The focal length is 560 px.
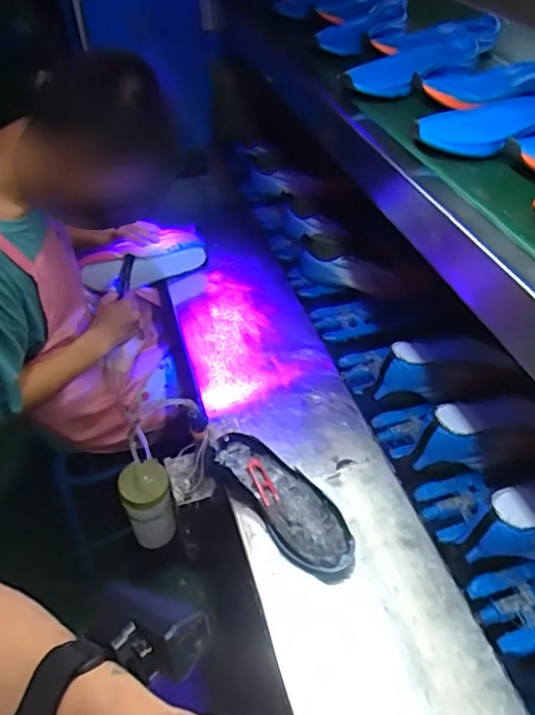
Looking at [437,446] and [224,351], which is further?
[224,351]

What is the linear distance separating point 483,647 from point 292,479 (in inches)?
11.97

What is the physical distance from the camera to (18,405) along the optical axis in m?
0.905

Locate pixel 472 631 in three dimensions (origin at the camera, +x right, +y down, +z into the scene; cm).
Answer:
(24.6, 32.6, 69.1)

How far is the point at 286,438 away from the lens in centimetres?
88.5

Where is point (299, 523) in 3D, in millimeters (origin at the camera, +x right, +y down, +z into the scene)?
(44, 222, 769)

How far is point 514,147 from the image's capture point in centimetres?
65.9

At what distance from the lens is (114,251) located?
1.088 meters

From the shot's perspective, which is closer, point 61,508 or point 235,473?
point 235,473

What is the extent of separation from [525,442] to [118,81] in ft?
2.684

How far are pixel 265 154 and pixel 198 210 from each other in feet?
0.814

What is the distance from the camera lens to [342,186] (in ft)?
4.745

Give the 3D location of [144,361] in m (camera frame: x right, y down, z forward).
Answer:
(-0.257, 0.007, 1.174)

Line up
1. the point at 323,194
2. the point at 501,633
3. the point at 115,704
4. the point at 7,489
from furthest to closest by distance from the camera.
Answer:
the point at 323,194
the point at 7,489
the point at 501,633
the point at 115,704

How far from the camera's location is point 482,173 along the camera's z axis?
2.335ft

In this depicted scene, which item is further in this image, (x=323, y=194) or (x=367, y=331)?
(x=323, y=194)

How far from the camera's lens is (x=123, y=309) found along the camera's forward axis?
40.23 inches

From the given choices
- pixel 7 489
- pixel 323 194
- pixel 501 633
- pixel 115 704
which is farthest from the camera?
pixel 323 194

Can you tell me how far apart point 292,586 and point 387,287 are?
0.635 metres

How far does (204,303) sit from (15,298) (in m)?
0.380

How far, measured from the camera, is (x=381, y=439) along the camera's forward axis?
0.935 metres

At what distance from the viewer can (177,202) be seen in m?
1.520

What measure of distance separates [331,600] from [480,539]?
0.684ft
